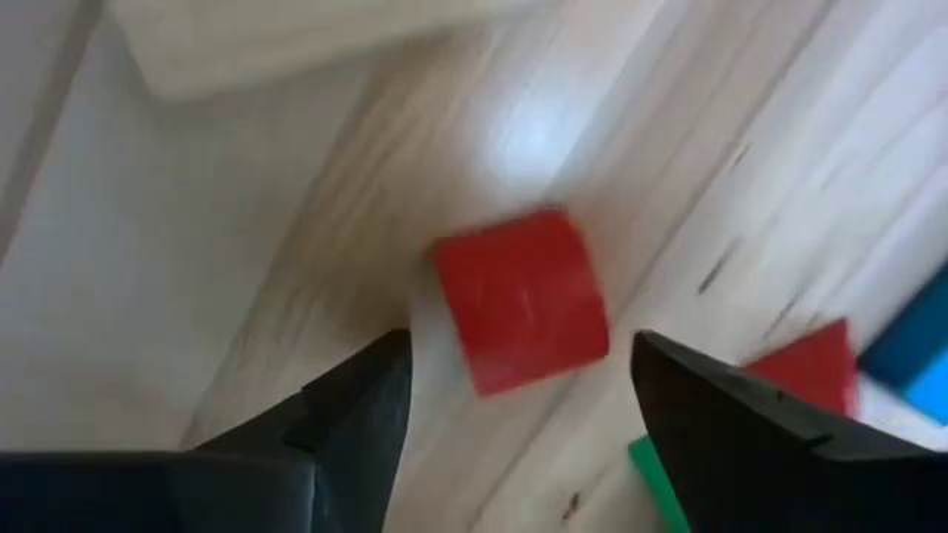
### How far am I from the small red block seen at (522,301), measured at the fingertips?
It's 0.6in.

